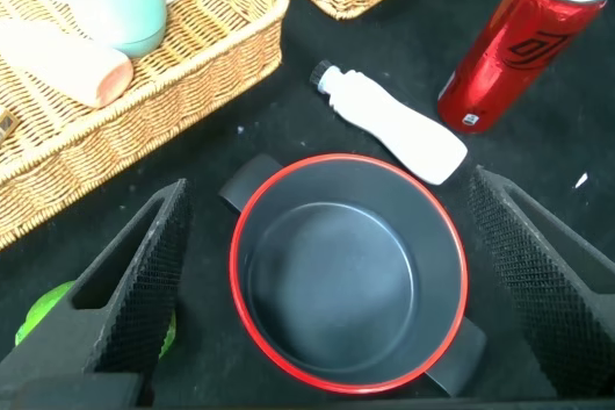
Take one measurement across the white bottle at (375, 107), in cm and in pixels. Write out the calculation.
True size ≈ 14.8 cm
Edges: (320, 64), (454, 170)
Size in pixels = sqrt((454 - 320)^2 + (170 - 64)^2) = 171 px
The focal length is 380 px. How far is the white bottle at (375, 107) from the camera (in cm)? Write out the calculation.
Depth = focal length * true size / size in pixels = 380 * 14.8 / 171 = 32.9 cm
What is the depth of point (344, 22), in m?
0.400
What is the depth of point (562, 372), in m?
0.081
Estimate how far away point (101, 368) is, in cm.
6.4
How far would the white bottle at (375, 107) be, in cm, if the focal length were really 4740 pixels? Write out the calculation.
Depth = focal length * true size / size in pixels = 4740 * 14.8 / 171 = 410.2 cm
